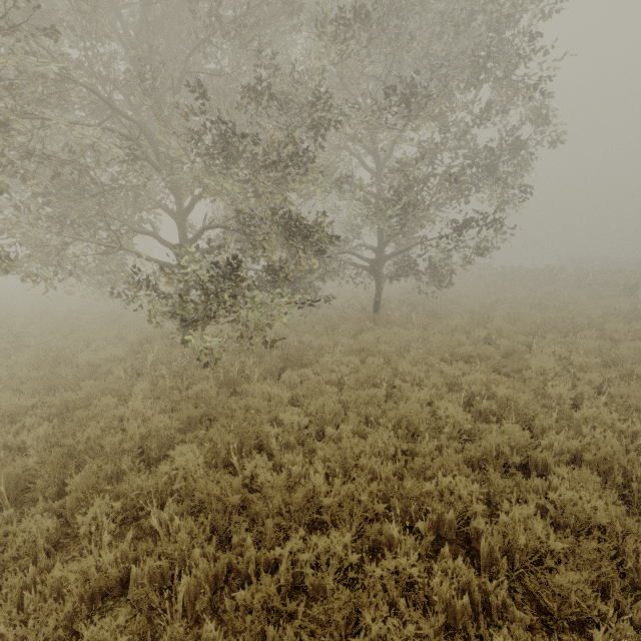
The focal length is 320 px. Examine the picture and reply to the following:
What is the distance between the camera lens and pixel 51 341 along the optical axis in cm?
1052

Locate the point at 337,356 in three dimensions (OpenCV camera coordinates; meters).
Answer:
(0.46, 0.98, 8.83)

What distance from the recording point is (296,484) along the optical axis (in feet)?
13.3

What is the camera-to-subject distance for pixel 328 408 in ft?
18.6

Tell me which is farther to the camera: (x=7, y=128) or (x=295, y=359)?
(x=295, y=359)

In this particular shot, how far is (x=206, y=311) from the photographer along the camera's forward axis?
21.8ft

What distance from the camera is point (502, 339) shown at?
9812 millimetres

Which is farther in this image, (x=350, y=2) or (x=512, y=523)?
(x=350, y=2)

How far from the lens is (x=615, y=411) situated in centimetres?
585

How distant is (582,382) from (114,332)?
13.6 m

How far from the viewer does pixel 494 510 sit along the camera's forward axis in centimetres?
405

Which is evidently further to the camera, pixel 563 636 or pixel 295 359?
pixel 295 359

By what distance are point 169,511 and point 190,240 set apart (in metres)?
7.24

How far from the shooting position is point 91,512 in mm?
3836

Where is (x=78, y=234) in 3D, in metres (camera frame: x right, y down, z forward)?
(-6.88, -2.44, 9.12)

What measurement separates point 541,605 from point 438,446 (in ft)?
7.47

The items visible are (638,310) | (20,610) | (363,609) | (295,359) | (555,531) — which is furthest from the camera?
(638,310)

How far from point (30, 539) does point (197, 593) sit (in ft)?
6.57

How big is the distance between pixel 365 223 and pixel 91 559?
50.5ft

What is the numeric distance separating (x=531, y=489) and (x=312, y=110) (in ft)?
26.3

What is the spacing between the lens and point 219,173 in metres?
7.20

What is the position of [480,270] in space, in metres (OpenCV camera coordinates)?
(13.78, -4.28, 27.64)

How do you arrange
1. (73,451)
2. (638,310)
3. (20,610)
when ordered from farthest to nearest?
(638,310) → (73,451) → (20,610)
